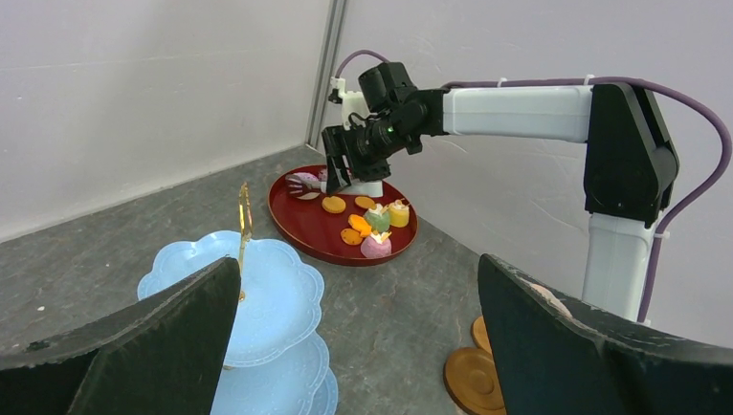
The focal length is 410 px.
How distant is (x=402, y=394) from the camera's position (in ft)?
1.81

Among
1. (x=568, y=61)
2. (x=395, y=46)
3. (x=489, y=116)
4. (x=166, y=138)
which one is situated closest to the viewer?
(x=489, y=116)

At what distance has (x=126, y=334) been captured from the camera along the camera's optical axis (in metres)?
0.08

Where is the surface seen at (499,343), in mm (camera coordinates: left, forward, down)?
(-40, 125, 41)

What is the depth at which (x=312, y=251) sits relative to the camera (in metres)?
0.71

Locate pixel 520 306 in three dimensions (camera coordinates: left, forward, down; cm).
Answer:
(-4.0, 10.9, 2.6)

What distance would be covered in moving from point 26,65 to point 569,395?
2.293 ft

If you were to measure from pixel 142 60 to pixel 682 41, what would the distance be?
2.615ft

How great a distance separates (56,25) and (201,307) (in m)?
0.62

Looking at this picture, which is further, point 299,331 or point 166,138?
point 166,138

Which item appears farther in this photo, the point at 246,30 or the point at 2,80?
the point at 246,30

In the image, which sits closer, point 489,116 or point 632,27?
point 489,116

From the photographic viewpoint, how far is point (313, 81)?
97.2cm

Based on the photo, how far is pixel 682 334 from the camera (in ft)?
2.29

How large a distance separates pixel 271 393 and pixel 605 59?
0.66 m

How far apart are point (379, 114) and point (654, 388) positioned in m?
0.57

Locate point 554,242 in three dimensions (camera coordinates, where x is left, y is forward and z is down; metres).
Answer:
(-0.354, 0.779, 0.066)

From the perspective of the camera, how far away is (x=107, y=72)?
24.18 inches

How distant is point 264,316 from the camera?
355 millimetres

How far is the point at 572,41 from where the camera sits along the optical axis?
660 millimetres

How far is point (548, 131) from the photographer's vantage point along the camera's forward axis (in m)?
0.44

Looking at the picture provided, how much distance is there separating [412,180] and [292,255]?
0.56 metres

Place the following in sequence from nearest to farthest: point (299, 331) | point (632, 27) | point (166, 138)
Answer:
point (299, 331)
point (632, 27)
point (166, 138)
